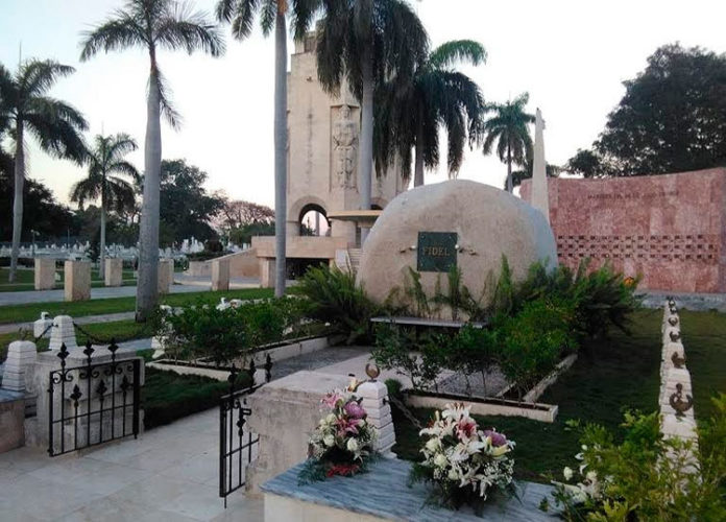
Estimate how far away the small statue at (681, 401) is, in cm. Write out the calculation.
Edge pixels: (680, 383), (681, 416)
Physical size ~ 17.9 cm
Size in pixels = sqrt((681 - 680)**2 + (416 - 383)**2) = 33 px
Focal length ~ 570 px
Depth = focal length * physical size / size in pixels = 570 * 17.9 / 33 = 309.2 cm
